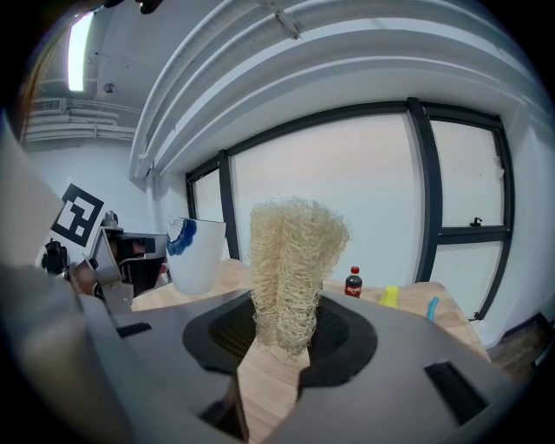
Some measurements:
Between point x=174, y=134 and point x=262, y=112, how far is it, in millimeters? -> 1032 millimeters
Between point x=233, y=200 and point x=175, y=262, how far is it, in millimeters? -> 1307 millimeters
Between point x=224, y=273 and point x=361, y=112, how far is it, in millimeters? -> 1408 millimeters
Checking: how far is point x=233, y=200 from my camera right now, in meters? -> 1.355 meters
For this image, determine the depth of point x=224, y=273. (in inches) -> 30.2 inches
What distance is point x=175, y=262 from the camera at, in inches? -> 5.2 inches
